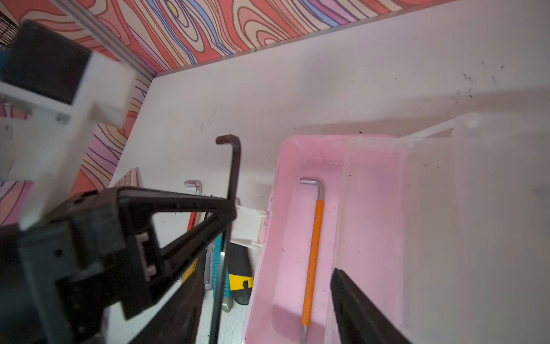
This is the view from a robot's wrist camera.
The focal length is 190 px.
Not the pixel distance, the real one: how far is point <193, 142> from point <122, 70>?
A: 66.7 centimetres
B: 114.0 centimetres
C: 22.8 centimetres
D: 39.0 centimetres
D
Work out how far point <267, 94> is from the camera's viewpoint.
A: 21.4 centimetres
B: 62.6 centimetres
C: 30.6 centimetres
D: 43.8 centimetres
D
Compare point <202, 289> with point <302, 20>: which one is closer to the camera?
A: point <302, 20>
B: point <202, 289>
B
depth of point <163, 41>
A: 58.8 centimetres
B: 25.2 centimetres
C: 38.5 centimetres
A
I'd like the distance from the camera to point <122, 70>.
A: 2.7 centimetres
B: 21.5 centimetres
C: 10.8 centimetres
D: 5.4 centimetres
C
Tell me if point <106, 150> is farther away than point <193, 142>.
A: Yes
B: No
A
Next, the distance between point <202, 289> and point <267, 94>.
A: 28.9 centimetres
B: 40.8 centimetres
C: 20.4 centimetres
B
